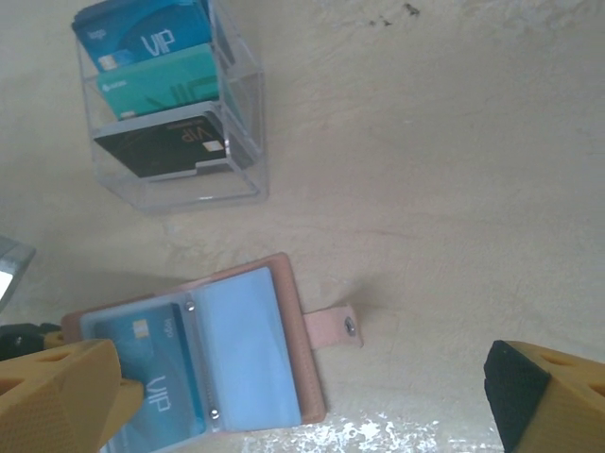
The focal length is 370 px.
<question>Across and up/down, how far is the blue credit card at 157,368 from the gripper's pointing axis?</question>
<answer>9.4 cm to the left, 11.8 cm down</answer>
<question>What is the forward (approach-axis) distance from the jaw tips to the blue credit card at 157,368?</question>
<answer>around 10.1 cm</answer>
